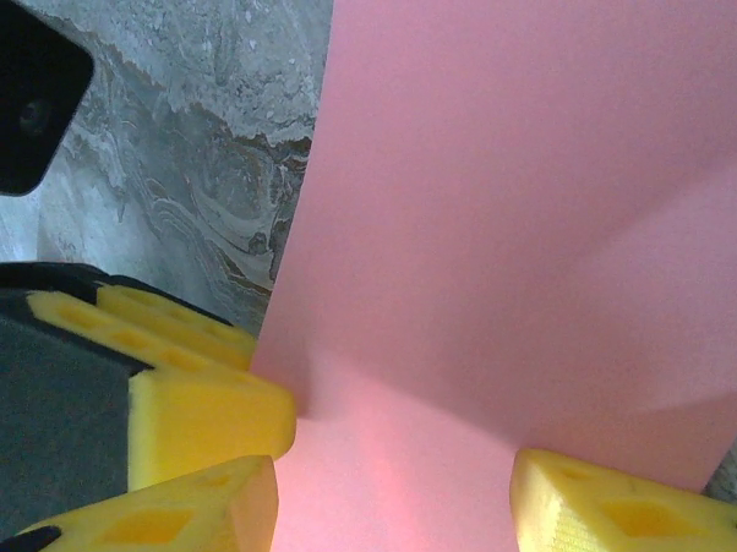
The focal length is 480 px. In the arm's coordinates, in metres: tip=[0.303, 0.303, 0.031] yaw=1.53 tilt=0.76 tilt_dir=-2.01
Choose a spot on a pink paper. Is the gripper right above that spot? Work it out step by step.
Pink paper: at (534, 253)
Going straight down, the gripper lands at: (441, 448)
Gap right in the image ≈ 0.019 m
Gap up in the image ≈ 0.044 m
Image right, in the arm's axes = (cos(yaw), sin(yaw)) = (cos(1.53), sin(1.53)) = (0.041, 0.999)
Image up, in the arm's axes = (-sin(yaw), cos(yaw)) = (-0.999, 0.041)
Move = gap right * image right + gap up * image up = 0.019 * (0.041, 0.999) + 0.044 * (-0.999, 0.041) = (-0.043, 0.021) m
Target = tip + move = (0.303, 0.303) + (-0.043, 0.021) = (0.260, 0.324) m
Length of the move = sqrt((-0.043)^2 + 0.021^2) = 0.048 m
Lined up (within 0.02 m)? 0.048 >= 0.02, so no
